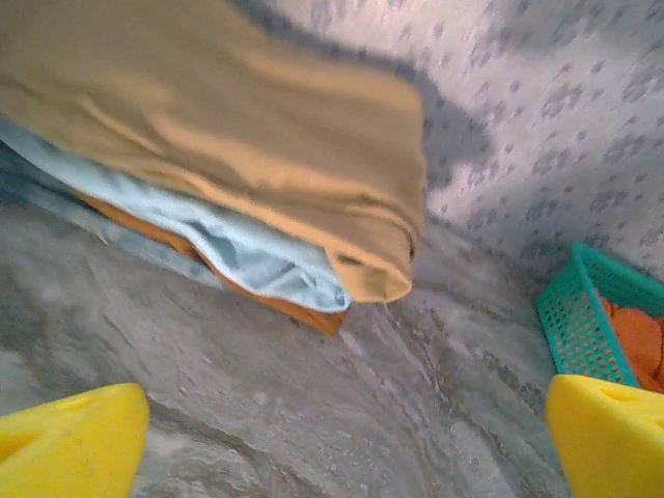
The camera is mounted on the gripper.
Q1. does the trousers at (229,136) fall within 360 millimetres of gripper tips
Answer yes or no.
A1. yes

